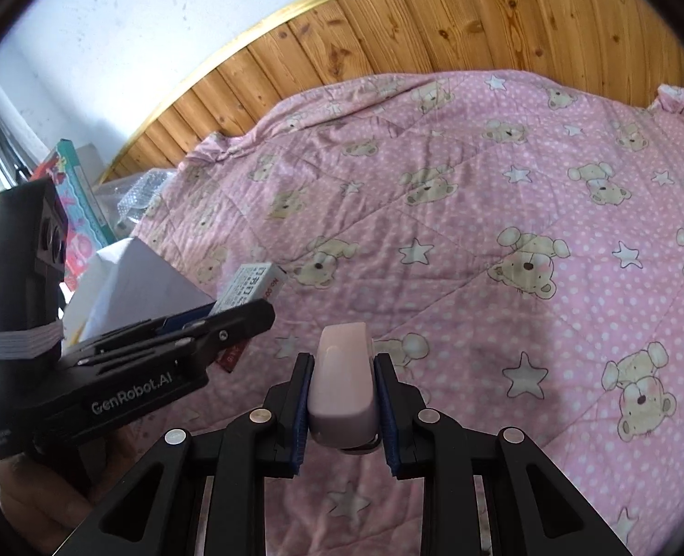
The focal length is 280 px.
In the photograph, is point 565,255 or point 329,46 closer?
point 565,255

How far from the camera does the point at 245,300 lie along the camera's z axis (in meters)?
0.161

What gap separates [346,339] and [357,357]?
1.2cm

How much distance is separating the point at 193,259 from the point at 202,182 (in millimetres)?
258

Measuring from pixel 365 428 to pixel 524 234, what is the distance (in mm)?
185

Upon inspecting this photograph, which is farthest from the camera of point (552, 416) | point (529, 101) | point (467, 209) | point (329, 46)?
point (329, 46)

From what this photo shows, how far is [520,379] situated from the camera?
13.3 centimetres

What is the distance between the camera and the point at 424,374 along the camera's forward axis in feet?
0.536

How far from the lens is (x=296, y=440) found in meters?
0.071

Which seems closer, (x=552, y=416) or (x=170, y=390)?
(x=170, y=390)

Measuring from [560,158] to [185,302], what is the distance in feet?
1.360

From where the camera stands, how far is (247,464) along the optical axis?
0.186ft

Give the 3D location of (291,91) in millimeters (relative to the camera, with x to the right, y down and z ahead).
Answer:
(-91, -338, 430)

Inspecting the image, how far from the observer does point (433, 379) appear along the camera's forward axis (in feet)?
0.521

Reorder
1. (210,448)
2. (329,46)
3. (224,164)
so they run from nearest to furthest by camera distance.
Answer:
1. (210,448)
2. (329,46)
3. (224,164)

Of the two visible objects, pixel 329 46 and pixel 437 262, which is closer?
pixel 437 262

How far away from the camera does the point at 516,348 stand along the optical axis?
14.4 centimetres

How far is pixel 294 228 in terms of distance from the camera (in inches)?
12.16

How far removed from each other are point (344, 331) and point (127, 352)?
0.095 metres

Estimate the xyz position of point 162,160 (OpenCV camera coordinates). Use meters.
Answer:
(-0.537, -0.360, 0.679)

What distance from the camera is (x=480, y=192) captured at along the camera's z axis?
22.5cm

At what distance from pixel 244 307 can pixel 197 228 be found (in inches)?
14.02

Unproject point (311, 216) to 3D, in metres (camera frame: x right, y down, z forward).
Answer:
(-0.033, -0.067, 0.308)
